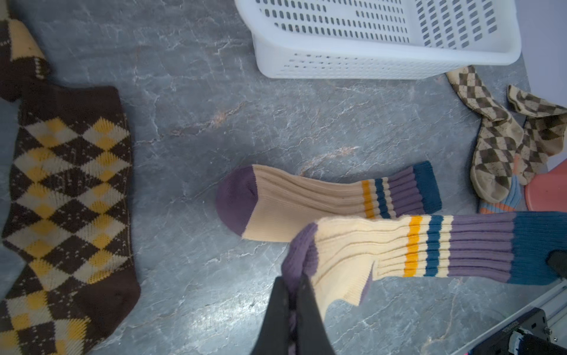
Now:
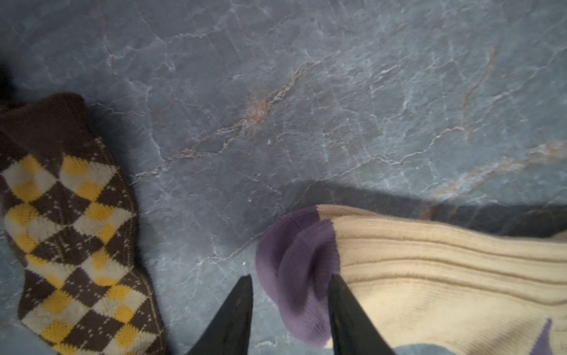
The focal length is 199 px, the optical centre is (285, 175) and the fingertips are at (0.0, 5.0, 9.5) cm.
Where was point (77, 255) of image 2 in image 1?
[75, 190]
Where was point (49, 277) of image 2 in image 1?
[37, 209]
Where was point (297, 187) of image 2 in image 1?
[238, 157]
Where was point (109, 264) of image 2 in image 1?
[110, 191]
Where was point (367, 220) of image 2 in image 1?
[277, 173]
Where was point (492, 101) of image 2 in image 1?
[320, 128]
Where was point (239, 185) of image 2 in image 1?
[206, 153]
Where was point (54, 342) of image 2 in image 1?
[34, 257]
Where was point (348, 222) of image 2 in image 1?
[268, 173]
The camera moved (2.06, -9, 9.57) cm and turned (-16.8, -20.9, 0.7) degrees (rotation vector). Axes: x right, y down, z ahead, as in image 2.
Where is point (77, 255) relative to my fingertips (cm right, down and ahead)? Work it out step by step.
Same point in image 1: (75, 190)
Lens distortion: small
Corrected for the turn = (75, 190) rotated by (16.8, 20.9, -0.7) degrees = (187, 135)
Parallax in y = 135 − 255 = -120 px
Pixels from centre = 135 − 175 = -40 px
Depth = (focal length × move down − pixels from centre × move ahead) ÷ parallax = (199 × (-9) − (-40) × 9.57) ÷ (-120) = (-1791 − (-382.8)) ÷ (-120) = -1408.2 ÷ (-120) = 11.7 cm
Right of the camera ≈ -12.3 cm
Down from the camera ≈ 4.5 cm
Offset = (right, down, depth) − fingertips = (-12.3, 4.5, 11.7) − (0.0, 5.0, 9.5) = (-12.3, -0.5, 2.2) cm
Between the fingers? no
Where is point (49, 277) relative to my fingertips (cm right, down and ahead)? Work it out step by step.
Same point in image 1: (37, 209)
Lens distortion: small
Corrected for the turn = (37, 209) rotated by (16.8, 20.9, -0.7) degrees = (169, 150)
Parallax in y = 150 − 277 = -127 px
Pixels from centre = 150 − 175 = -25 px
Depth = (focal length × move down − pixels from centre × move ahead) ÷ parallax = (199 × (-9) − (-25) × 9.57) ÷ (-127) = (-1791 − (-239.25)) ÷ (-127) = -1551.75 ÷ (-127) = 12.2 cm
Right of the camera ≈ -14.5 cm
Down from the camera ≈ 5.9 cm
Offset = (right, down, depth) − fingertips = (-14.5, 5.9, 12.2) − (0.0, 5.0, 9.5) = (-14.5, 0.9, 2.7) cm
Between the fingers? no
